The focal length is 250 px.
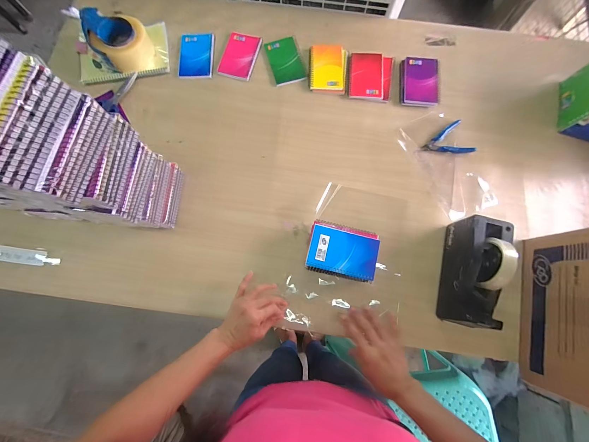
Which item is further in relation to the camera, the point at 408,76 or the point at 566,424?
the point at 566,424

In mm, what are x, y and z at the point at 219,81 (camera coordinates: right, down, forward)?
(-194, -363, 654)

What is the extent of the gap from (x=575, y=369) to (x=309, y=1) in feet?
3.279

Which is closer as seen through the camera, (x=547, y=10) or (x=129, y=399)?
(x=129, y=399)

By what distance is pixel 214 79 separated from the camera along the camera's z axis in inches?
25.76

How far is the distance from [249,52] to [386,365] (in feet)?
2.580

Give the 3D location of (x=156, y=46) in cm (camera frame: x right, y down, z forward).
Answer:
(-36.8, -46.6, 67.3)

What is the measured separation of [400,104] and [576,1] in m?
1.497

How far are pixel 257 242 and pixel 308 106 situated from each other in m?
0.360

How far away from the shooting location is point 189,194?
0.579 metres

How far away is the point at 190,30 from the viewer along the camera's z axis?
691 millimetres

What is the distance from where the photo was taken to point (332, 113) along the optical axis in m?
0.631

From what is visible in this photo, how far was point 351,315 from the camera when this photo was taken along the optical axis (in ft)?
1.625

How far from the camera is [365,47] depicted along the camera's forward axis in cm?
69.3

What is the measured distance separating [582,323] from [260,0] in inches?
40.91

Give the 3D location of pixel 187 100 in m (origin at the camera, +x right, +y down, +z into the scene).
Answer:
(-0.274, -0.309, 0.643)

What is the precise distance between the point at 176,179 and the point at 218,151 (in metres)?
0.123

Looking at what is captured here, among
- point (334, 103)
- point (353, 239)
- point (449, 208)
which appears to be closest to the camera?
point (353, 239)

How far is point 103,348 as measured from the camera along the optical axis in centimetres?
145.3

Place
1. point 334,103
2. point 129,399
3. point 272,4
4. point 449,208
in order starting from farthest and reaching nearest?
point 272,4, point 334,103, point 449,208, point 129,399

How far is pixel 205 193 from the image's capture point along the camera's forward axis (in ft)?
1.909

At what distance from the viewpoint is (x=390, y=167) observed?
0.601 m

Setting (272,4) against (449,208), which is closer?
(449,208)
